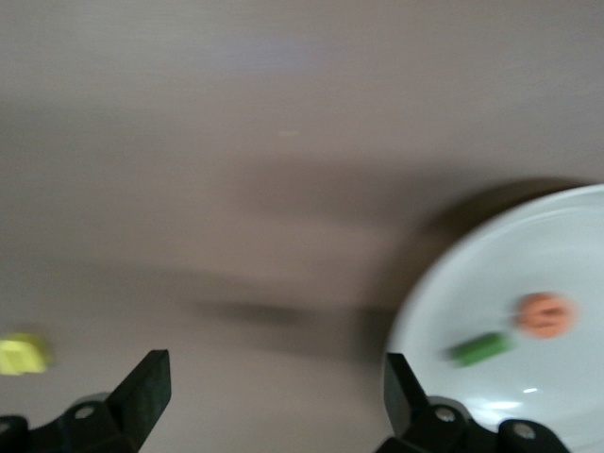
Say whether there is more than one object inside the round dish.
Yes, there is
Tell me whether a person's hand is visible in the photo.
No, none is visible
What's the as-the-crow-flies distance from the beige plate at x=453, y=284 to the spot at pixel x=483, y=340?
0.044 m.
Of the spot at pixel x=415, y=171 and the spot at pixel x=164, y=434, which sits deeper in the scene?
The spot at pixel x=164, y=434.
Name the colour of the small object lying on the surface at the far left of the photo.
Yellow
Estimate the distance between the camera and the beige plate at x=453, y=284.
0.193 m.
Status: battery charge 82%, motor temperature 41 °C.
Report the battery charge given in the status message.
The battery charge is 82%.
